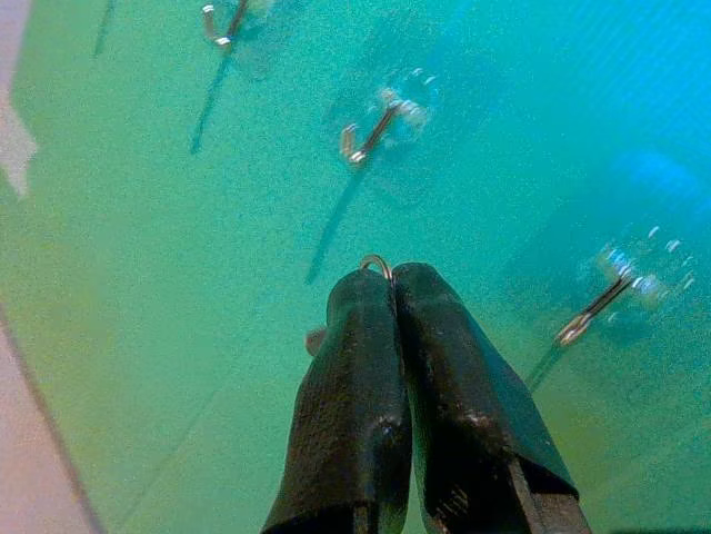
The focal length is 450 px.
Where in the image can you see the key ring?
[378, 263]

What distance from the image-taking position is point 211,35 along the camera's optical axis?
0.672ft

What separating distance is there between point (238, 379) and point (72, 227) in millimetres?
153

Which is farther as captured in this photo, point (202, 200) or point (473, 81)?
point (202, 200)

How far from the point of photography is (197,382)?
0.731 ft

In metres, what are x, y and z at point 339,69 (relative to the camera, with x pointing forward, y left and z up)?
(0.174, 0.006, 0.074)

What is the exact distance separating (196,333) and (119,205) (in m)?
0.087

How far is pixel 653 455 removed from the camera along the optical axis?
5.16 inches

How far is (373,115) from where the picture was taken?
0.167 meters

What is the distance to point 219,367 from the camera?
0.702 feet

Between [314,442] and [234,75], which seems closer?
[314,442]

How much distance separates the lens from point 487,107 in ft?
0.480

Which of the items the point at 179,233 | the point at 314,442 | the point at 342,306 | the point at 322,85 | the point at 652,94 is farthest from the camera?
the point at 179,233

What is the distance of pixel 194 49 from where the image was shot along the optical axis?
0.210m

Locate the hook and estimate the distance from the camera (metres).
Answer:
(377,132), 0.167 metres

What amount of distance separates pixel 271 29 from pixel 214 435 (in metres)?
0.188

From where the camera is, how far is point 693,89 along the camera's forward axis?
0.393 feet

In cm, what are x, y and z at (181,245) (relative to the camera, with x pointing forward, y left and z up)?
(22.2, 8.6, 0.8)

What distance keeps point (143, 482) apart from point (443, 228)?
8.92 inches
